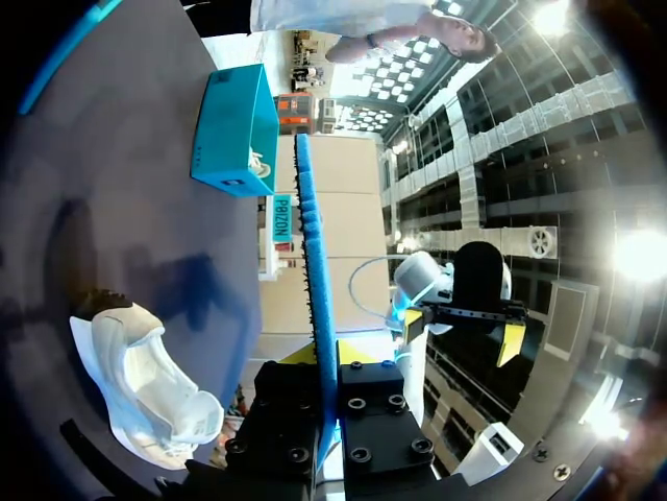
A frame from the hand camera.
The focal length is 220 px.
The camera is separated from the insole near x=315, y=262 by 81 millimeters.
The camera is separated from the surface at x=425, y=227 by 6439 millimeters.
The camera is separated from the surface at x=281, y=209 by 1799 millimeters.
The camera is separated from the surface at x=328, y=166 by 2518 millimeters.
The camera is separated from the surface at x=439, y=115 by 5088 millimeters.
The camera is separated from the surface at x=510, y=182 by 3474 millimeters.
